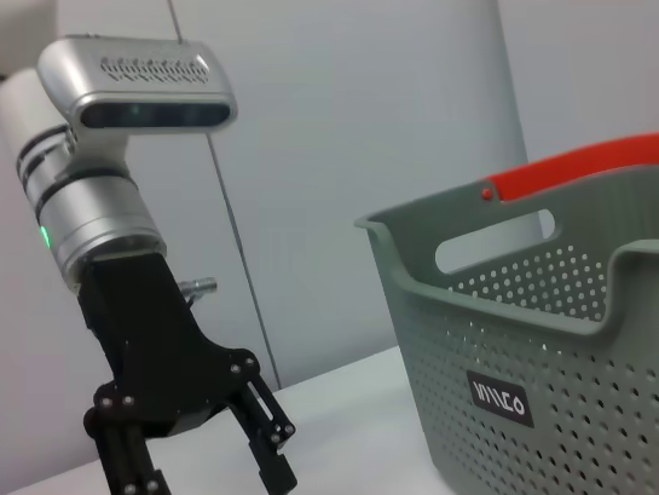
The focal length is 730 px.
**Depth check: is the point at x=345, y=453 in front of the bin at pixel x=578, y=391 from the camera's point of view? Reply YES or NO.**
NO.

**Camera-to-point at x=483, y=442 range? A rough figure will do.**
43 cm.

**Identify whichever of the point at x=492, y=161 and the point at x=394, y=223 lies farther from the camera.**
The point at x=492, y=161.

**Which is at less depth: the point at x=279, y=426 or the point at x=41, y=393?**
The point at x=279, y=426.

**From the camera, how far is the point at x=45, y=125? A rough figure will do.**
44 cm.

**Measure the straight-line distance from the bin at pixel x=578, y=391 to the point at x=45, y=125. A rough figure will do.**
33 cm.

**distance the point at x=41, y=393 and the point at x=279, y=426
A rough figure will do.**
45 cm.

